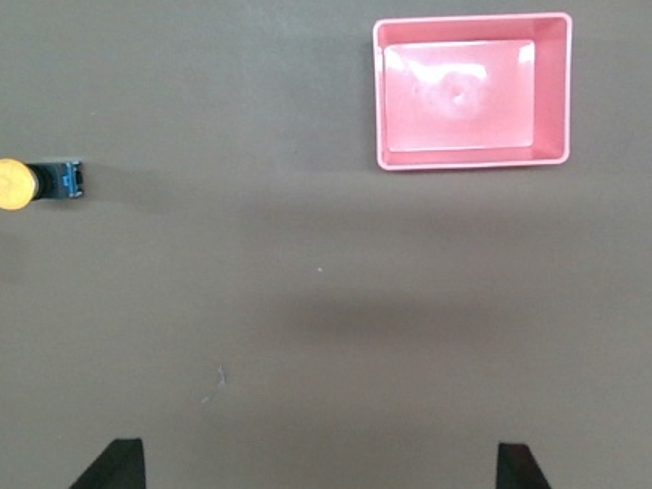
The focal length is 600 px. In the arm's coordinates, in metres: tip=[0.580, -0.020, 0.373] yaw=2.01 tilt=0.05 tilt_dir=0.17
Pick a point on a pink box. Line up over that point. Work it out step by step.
Pink box: at (552, 84)
Going straight down, the gripper lands at: (356, 237)
Gap right in the picture ≈ 0.156 m
Gap up in the picture ≈ 0.128 m
Picture right, in the arm's axes = (cos(yaw), sin(yaw)) = (cos(2.01), sin(2.01)) = (-0.425, 0.905)
Picture up, in the arm's axes = (-sin(yaw), cos(yaw)) = (-0.905, -0.425)
Move = gap right · picture right + gap up · picture up = 0.156 · (-0.425, 0.905) + 0.128 · (-0.905, -0.425) = (-0.182, 0.087) m
Target = tip + move = (0.580, -0.020) + (-0.182, 0.087) = (0.398, 0.067) m
Distance to move = √((-0.182)² + 0.087²) = 0.202 m
Lined up before moving (within 0.02 m)? 0.202 ≥ 0.02, so no
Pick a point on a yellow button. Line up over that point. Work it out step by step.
Yellow button: at (10, 181)
Going straight down, the gripper lands at: (356, 237)
Gap right in the picture ≈ -0.259 m
Gap up in the picture ≈ 0.058 m
Picture right, in the arm's axes = (cos(yaw), sin(yaw)) = (cos(2.01), sin(2.01)) = (-0.425, 0.905)
Picture up, in the arm's axes = (-sin(yaw), cos(yaw)) = (-0.905, -0.425)
Move = gap right · picture right + gap up · picture up = -0.259 · (-0.425, 0.905) + 0.058 · (-0.905, -0.425) = (0.058, -0.259) m
Target = tip + move = (0.580, -0.020) + (0.058, -0.259) = (0.638, -0.279) m
Distance to move = √(0.058² + (-0.259)²) = 0.265 m
Lined up before moving (within 0.02 m)? 0.265 ≥ 0.02, so no
